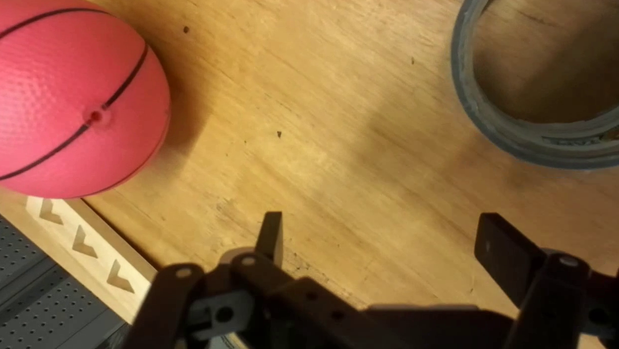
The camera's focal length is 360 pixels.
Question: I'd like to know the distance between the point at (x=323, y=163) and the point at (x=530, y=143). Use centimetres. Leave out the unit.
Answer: 12.0

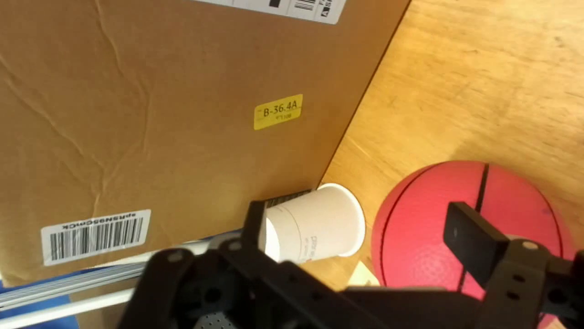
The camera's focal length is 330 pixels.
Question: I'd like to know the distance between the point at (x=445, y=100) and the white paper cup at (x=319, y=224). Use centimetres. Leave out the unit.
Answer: 16.4

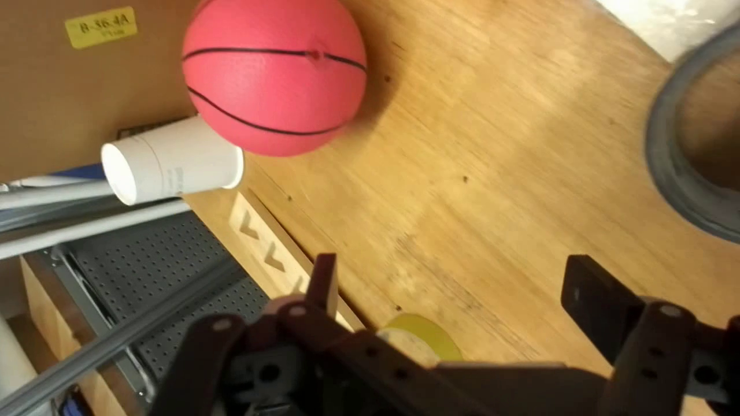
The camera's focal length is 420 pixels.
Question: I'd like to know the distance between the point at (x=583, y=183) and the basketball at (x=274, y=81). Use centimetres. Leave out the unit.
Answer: 18.6

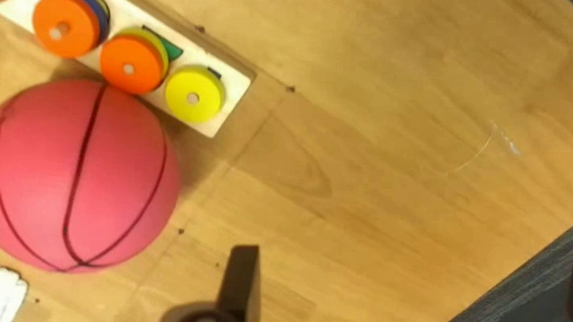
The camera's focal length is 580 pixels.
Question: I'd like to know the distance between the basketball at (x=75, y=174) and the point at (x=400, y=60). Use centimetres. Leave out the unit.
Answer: 20.3

